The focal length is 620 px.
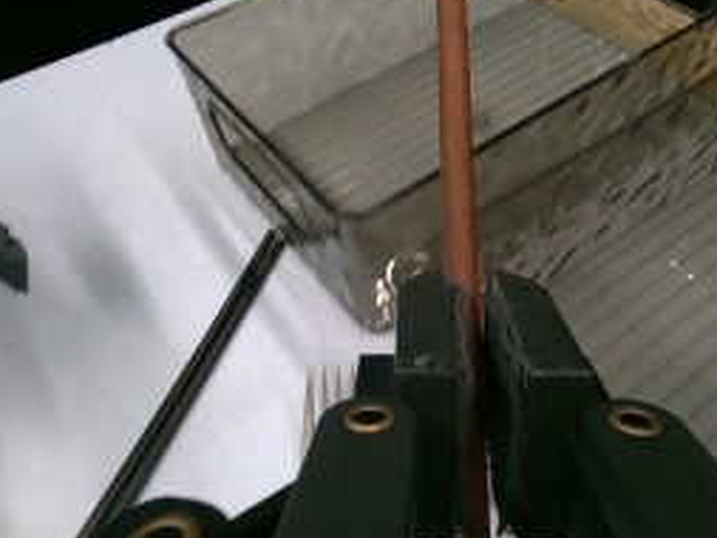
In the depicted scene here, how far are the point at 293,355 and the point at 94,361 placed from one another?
8.8 centimetres

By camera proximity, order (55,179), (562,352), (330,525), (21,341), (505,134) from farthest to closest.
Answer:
(55,179) > (21,341) > (505,134) > (562,352) > (330,525)

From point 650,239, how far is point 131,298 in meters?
0.244

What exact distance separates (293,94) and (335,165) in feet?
0.175

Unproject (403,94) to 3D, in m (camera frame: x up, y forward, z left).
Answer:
(0.102, 0.362, -0.027)

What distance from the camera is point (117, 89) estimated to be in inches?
15.79

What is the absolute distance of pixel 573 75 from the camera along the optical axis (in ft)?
1.165

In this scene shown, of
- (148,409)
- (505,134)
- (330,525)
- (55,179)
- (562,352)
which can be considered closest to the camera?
(330,525)

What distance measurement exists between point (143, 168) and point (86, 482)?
0.176 m

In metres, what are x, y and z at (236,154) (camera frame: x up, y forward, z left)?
(0.054, 0.298, 0.057)

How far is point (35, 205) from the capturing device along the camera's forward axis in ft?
1.129

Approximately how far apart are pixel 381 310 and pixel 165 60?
0.855ft

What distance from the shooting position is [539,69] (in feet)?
1.188

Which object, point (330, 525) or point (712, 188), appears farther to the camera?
point (712, 188)

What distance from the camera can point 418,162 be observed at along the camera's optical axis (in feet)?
1.061

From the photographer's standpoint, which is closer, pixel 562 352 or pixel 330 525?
pixel 330 525

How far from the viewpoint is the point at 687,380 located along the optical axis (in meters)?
0.234

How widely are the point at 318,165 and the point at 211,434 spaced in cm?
15.4

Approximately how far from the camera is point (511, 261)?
9.49 inches

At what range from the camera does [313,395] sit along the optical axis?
0.828ft

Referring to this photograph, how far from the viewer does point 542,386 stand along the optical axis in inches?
2.77

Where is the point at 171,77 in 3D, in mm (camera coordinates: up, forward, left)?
(122, 402, 118)

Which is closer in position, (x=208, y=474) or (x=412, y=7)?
(x=208, y=474)
